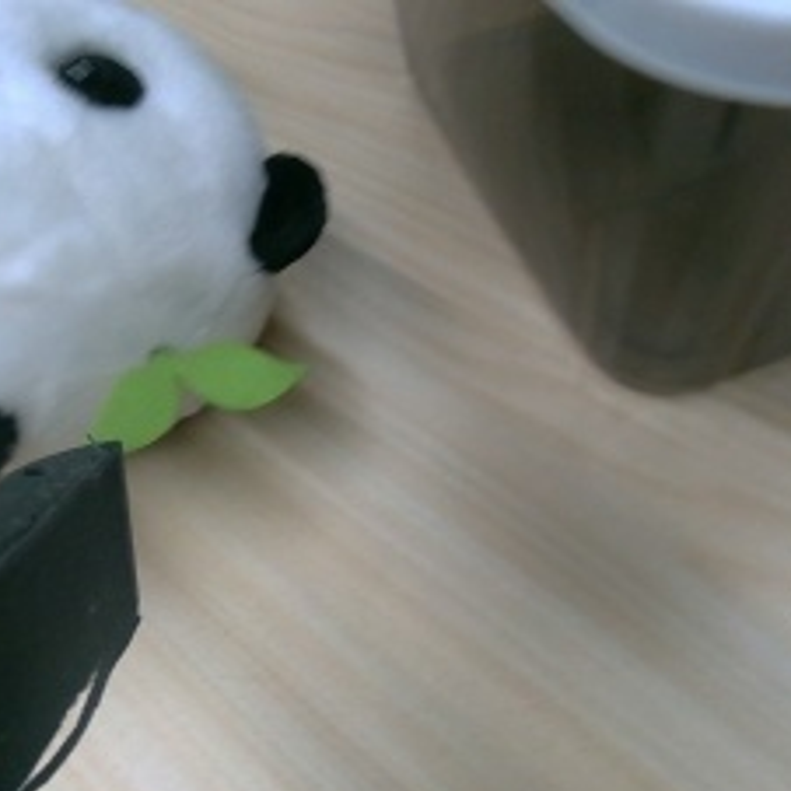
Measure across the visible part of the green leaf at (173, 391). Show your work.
Physical size ≈ 4.6 cm
Edge pixels: (96, 419), (271, 357)
Size in pixels = sqrt((271 - 96)^2 + (419 - 357)^2) = 186 px
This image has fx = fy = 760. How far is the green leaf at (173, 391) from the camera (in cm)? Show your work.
Distance from the camera = focal length * physical size / size in pixels = 760 * 4.6 / 186 = 18.8 cm
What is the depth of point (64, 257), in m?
0.166
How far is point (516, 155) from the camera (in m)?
0.221
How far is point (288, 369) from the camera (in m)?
0.204
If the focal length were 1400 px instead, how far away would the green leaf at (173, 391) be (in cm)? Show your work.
Distance from the camera = focal length * physical size / size in pixels = 1400 * 4.6 / 186 = 34.6 cm
